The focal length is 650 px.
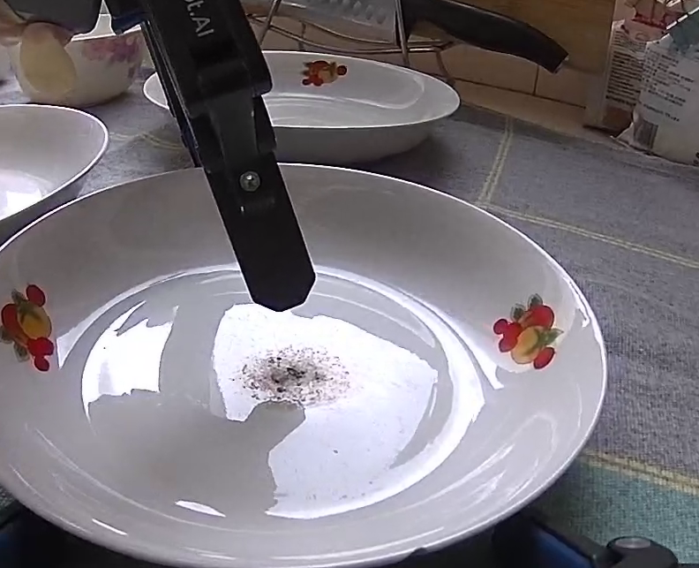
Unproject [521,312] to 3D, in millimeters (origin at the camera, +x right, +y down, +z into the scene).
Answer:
(50, 8, 190)

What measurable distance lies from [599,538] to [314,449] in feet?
0.25

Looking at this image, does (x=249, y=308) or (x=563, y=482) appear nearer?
(x=563, y=482)

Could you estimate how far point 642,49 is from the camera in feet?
1.48

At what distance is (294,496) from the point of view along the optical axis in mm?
140

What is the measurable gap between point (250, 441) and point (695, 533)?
0.402ft

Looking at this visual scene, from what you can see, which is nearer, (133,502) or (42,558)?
(42,558)

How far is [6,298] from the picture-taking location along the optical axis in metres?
0.17

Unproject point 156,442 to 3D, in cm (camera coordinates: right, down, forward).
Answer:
(-4.6, 3.7, 14.9)

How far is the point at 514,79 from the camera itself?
544 millimetres

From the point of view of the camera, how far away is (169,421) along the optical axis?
15.5 cm

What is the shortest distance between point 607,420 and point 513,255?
0.06 meters

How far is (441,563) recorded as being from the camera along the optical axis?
13.9 cm

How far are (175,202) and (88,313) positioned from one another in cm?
4.9

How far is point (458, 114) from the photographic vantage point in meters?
0.45

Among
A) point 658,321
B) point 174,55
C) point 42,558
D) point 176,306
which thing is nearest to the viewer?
point 42,558

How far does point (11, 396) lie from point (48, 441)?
0.054 ft

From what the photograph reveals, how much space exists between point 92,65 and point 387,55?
0.22 m

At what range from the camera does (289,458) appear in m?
0.15

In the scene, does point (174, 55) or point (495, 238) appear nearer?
point (174, 55)

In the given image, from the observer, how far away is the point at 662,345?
0.749ft

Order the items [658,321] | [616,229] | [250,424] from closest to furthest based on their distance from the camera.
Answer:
[250,424]
[658,321]
[616,229]

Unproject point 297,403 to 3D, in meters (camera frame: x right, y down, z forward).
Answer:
(-0.013, 0.030, 0.166)
